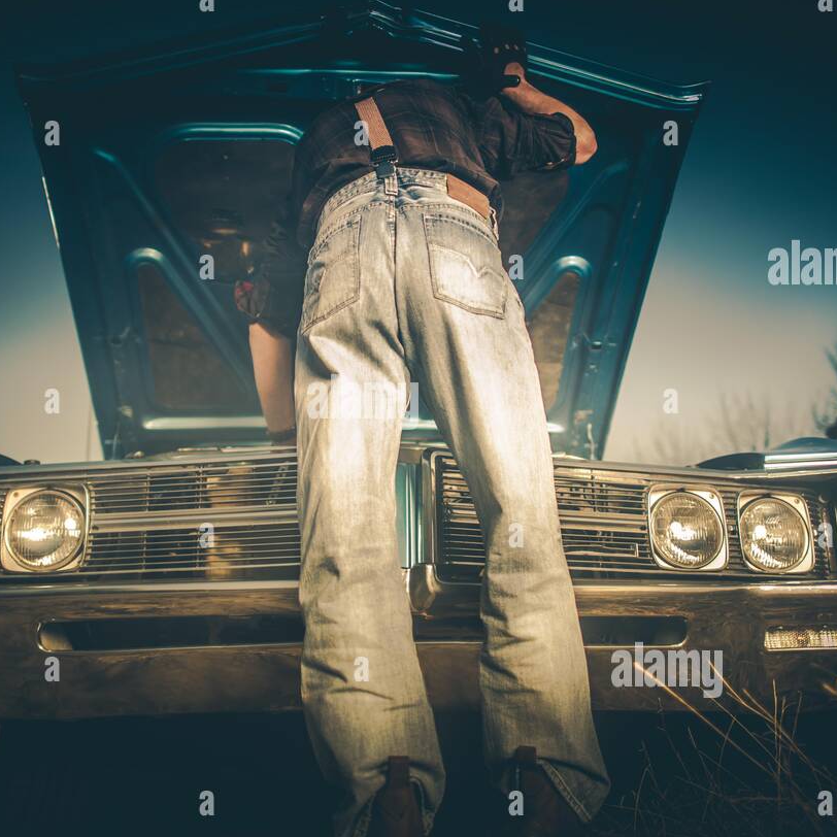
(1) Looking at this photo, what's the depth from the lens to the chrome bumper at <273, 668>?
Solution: around 1.549 m
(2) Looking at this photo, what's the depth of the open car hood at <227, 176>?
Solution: around 2.238 m
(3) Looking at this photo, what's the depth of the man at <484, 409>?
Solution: around 1.415 m
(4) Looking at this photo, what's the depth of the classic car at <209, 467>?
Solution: around 1.732 m
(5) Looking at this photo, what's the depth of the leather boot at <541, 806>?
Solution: around 1.333 m
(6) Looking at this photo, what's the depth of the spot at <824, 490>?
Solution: around 1.858 m
